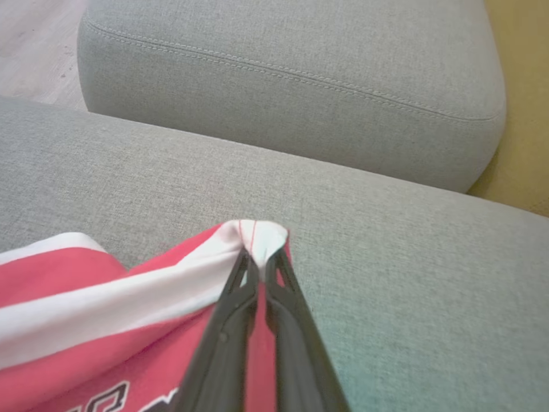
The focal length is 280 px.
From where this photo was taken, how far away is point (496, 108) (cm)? Approx. 34.5 cm.
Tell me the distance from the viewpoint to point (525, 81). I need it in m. Approx. 0.379 m.
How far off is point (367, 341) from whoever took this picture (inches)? Approx. 5.6 in.
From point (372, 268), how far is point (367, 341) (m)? Approx. 0.043 m.
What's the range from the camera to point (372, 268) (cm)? Approx. 16.8 cm.
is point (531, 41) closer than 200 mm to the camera No.
